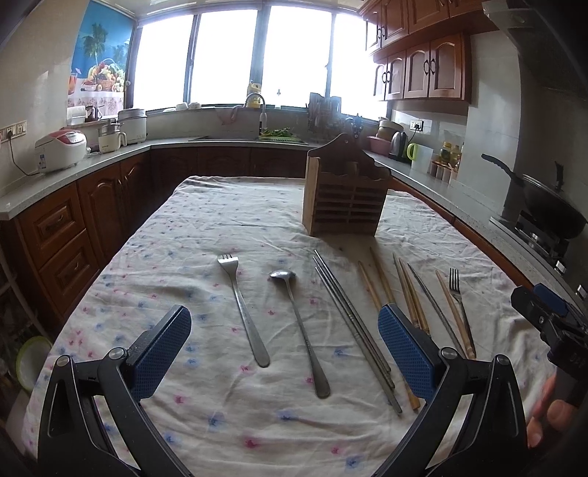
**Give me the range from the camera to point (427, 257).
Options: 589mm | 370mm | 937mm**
370mm

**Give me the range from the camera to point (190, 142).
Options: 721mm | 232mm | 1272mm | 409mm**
1272mm

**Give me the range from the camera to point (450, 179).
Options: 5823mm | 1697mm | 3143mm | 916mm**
916mm

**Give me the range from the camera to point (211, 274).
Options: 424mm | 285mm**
285mm

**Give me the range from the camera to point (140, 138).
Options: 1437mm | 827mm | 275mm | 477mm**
1437mm

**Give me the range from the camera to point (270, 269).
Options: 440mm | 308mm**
308mm

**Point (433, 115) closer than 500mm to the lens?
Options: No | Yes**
No

